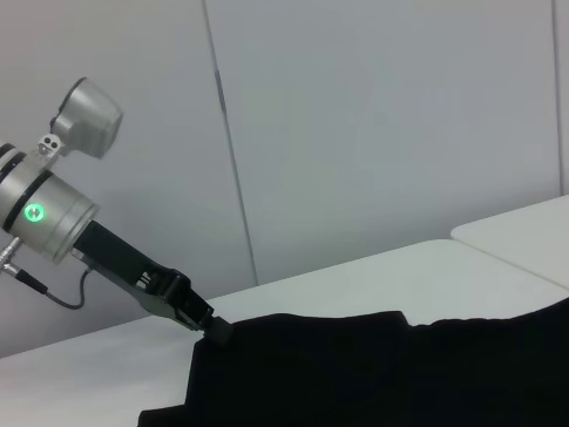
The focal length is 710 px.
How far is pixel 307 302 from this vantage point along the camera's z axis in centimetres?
69.1

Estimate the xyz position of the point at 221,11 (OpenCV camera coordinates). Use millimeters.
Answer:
(-65, -207, 729)

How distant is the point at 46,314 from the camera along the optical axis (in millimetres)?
762

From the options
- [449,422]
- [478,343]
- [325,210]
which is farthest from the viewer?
[325,210]

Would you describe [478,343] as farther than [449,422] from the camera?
Yes

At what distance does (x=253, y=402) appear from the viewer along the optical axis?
51.6cm

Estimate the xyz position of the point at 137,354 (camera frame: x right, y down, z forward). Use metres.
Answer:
(-0.133, 0.129, 0.643)

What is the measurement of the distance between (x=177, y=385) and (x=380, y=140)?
377mm

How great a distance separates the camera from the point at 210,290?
80.8 centimetres

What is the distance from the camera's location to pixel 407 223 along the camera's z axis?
2.779 feet

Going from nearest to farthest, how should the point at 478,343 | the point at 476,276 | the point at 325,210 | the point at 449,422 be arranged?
1. the point at 449,422
2. the point at 478,343
3. the point at 476,276
4. the point at 325,210

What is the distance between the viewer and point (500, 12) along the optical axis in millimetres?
800

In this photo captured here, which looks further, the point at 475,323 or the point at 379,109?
the point at 379,109

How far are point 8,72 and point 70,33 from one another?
2.80 inches

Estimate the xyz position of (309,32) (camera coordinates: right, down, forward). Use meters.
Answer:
(0.026, -0.192, 0.757)

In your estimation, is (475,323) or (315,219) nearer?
(475,323)

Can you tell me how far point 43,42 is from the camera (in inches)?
27.35

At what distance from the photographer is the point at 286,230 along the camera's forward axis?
0.814m

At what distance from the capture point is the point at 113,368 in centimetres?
62.4

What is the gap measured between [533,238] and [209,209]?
0.344 m

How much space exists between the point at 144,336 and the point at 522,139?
49.4cm

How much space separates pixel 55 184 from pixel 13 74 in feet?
0.791

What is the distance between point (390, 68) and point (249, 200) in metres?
0.212
